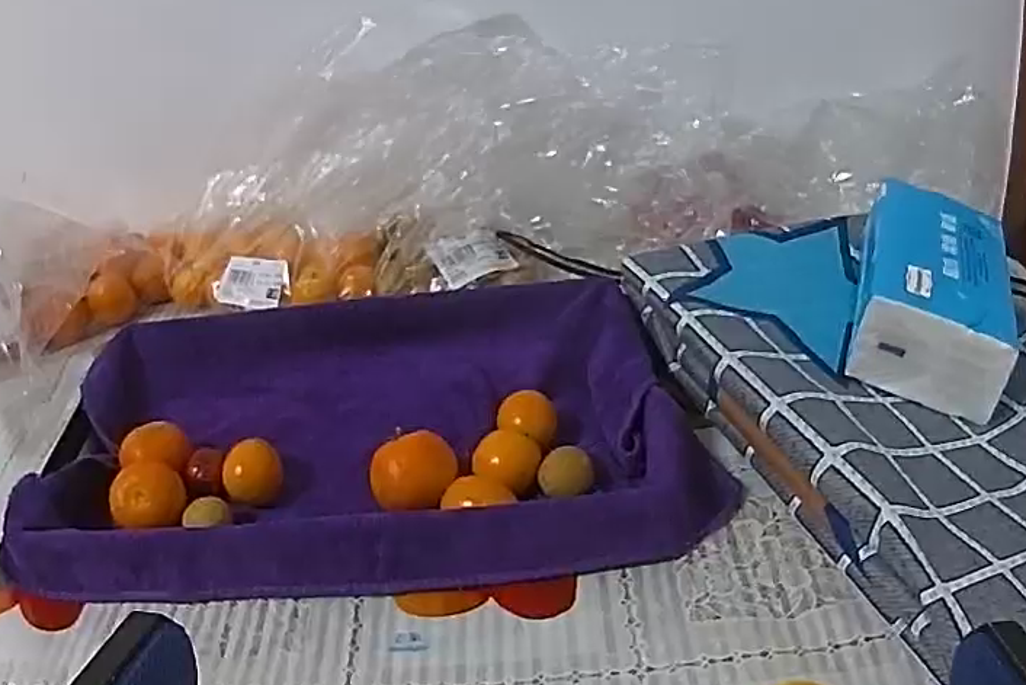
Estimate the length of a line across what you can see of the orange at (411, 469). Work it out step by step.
Physical size ≈ 4.3 cm
Opposite edges: (369, 469), (458, 469)
Size in the image = 458 − 369 = 89 px
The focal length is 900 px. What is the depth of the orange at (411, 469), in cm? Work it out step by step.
Distance from the camera = focal length × physical size ÷ size in the image = 900 × 4.3 ÷ 89 = 43.5 cm
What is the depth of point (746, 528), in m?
0.42
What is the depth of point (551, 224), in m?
0.63
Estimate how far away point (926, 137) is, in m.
0.68
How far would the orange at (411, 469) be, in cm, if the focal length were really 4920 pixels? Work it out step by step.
Distance from the camera = focal length × physical size ÷ size in the image = 4920 × 4.3 ÷ 89 = 237.7 cm
